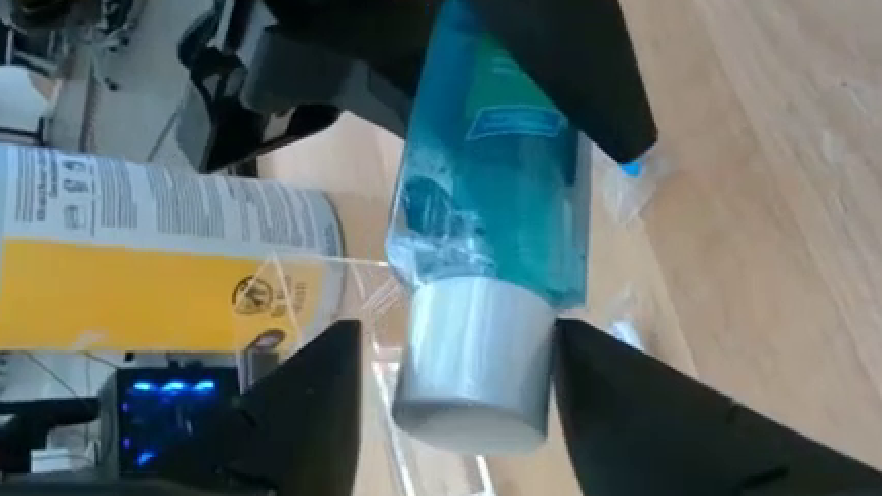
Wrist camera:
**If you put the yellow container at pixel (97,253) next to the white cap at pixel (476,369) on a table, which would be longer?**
the yellow container

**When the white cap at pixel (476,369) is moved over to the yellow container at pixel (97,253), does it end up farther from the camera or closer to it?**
farther

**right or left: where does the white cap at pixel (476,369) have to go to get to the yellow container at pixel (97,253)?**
left

